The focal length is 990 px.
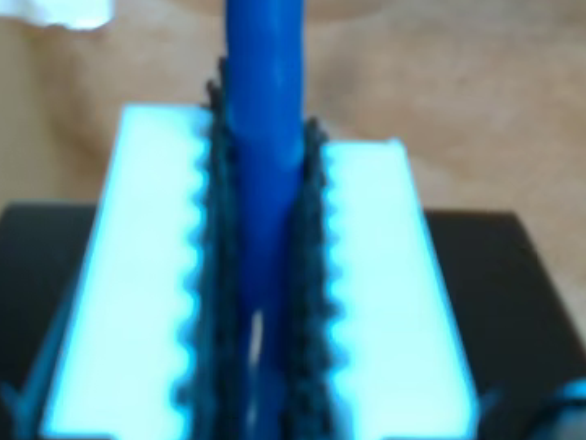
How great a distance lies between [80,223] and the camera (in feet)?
0.312

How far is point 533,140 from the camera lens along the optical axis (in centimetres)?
33.4

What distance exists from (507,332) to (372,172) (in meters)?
0.027

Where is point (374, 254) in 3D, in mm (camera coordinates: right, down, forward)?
(7, 3, 91)

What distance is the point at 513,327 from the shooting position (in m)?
0.083

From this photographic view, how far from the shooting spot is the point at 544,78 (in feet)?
1.055

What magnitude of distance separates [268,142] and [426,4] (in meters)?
0.222

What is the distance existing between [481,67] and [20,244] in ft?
0.826

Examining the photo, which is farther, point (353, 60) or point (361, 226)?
point (353, 60)

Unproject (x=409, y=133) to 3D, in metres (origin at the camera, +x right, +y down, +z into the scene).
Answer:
(0.040, -0.029, 0.338)

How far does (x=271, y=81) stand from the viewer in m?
0.100

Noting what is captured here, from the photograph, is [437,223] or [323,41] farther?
[323,41]

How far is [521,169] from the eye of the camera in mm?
341

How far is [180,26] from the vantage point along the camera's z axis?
323 mm

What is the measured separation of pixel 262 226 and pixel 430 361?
0.034 metres

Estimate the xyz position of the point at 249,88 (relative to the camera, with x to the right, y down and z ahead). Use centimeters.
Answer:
(-0.5, -1.4, 10.1)

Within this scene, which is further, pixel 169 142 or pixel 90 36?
pixel 90 36

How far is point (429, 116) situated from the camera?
13.13 inches

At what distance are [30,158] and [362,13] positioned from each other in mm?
135

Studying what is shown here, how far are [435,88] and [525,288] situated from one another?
0.805 ft

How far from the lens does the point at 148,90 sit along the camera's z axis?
337 mm
